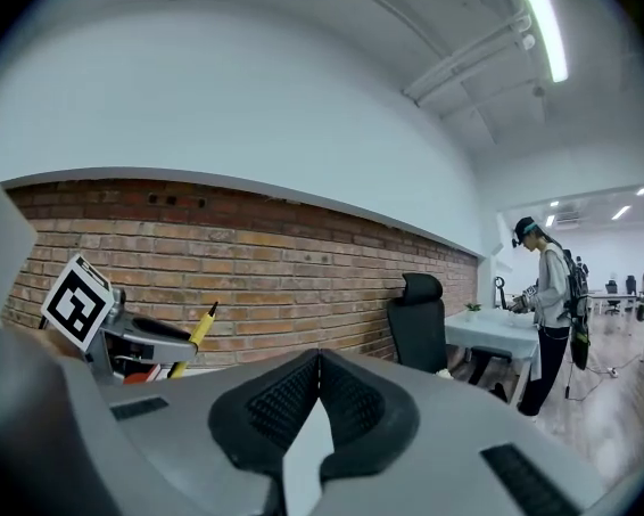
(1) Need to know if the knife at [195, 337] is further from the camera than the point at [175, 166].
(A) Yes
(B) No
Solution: (B)
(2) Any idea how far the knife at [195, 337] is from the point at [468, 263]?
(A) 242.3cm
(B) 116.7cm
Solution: (A)
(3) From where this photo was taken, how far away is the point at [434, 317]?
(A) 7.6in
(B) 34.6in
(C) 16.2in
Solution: (B)
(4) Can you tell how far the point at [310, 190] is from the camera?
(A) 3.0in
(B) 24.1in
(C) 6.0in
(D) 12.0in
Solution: (B)
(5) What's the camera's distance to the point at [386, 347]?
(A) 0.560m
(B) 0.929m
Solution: (B)
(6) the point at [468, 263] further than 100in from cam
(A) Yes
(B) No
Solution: (B)
